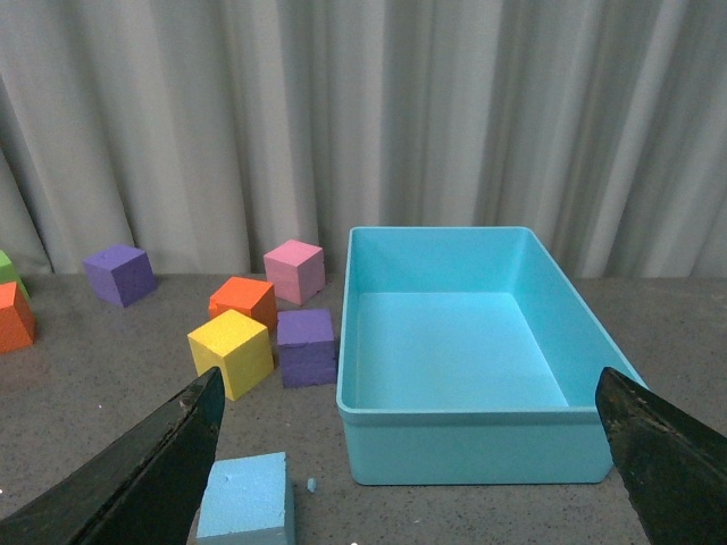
- Of pixel (253,413) and pixel (225,294), which one is farther from the camera? Tell me briefly.
- Farther: pixel (225,294)
- Guess how far pixel (615,311) is from the lens. Tell me briefly.
- Depth: 24.5 inches.
- Pixel (287,61) — depth? Tell me briefly.
- Roughly 22.3 inches from the viewpoint.
- Please tell me whether pixel (558,58) or pixel (177,228) is farther from the camera. Tell me briefly.
- Pixel (177,228) is further.
- What's the distance from my viewpoint to pixel (215,27)? Tell me briefly.
- It's about 22.5 inches away.
